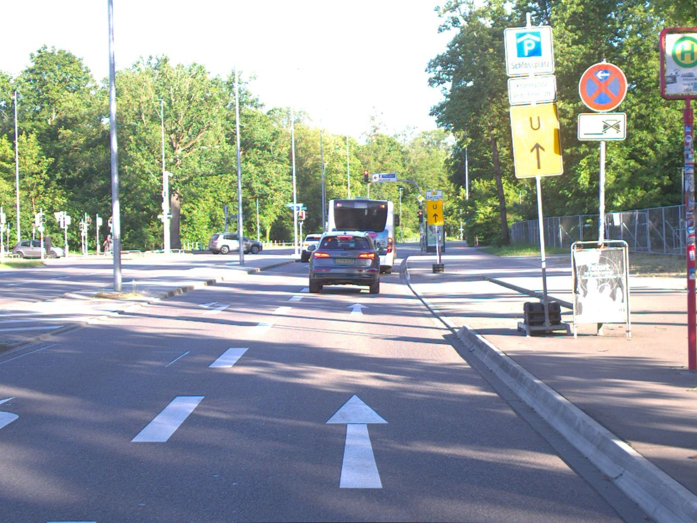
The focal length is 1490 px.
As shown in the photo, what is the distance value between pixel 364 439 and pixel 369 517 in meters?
2.89

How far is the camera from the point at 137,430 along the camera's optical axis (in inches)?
435

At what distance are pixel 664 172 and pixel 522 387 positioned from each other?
6734 cm

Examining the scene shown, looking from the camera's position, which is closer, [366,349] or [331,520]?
[331,520]

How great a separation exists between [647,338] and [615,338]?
40 centimetres

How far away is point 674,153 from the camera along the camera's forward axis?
3108 inches

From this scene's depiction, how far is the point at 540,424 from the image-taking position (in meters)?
11.5

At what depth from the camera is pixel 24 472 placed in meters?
9.16

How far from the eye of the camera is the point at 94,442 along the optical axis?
10417 millimetres

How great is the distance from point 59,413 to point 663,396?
15.8ft

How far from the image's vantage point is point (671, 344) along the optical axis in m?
16.5

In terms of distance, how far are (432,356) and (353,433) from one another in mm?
6808

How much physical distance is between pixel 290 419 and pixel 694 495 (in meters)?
4.61

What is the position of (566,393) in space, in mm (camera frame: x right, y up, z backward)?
(1778, -1069, -12148)

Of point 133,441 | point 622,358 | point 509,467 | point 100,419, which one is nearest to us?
point 509,467

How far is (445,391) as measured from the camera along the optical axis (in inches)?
546

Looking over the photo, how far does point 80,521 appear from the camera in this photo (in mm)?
7534

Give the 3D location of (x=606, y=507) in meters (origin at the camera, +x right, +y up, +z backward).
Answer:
(1.38, -1.31, -8.00)

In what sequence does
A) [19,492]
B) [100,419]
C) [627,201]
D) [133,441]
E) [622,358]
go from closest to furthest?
[19,492] < [133,441] < [100,419] < [622,358] < [627,201]

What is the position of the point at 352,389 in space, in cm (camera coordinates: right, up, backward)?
(4, -120, -1402)

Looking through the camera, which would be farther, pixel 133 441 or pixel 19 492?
pixel 133 441

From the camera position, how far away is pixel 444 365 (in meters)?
16.4
